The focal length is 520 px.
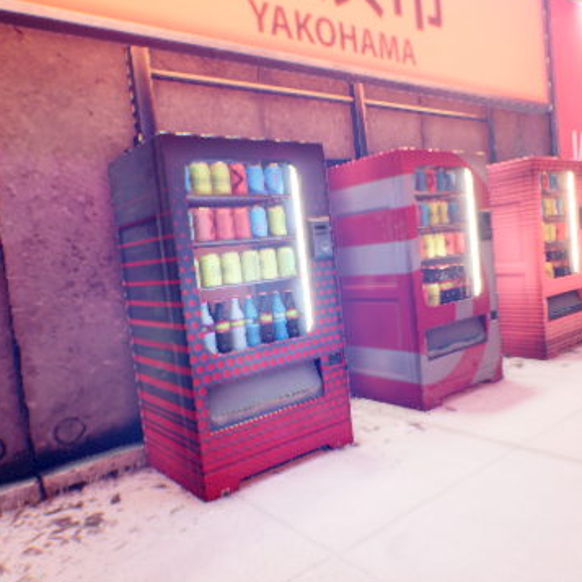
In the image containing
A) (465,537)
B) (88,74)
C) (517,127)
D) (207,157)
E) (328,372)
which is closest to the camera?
(465,537)

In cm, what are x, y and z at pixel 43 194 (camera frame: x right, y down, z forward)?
(-156, -61, 351)

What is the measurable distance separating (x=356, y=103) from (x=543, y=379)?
10.1 ft

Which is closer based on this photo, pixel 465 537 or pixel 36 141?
pixel 465 537

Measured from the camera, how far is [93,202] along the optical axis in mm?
3682

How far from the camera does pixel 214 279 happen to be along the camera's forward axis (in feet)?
10.3

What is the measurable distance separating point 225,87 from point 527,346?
3.82 metres

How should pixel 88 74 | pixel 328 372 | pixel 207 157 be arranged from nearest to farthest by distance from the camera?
pixel 207 157, pixel 328 372, pixel 88 74

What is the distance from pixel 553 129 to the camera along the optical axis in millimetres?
6980

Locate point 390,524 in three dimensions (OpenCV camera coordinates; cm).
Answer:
(49, 112, 246)

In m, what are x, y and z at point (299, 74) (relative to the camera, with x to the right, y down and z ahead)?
(0.09, -1.86, 4.50)

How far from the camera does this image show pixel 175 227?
2881mm

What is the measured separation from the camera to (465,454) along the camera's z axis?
3.12 m

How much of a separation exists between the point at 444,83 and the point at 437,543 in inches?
182

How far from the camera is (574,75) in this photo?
23.8 feet

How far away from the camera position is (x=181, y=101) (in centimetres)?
404

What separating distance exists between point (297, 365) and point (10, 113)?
2.38 meters

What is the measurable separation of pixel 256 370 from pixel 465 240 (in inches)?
95.3

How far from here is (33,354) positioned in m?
3.47

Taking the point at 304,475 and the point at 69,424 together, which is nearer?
the point at 304,475

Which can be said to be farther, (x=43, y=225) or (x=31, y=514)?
(x=43, y=225)

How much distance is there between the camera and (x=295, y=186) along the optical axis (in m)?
3.38

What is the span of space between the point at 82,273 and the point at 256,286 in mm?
1185
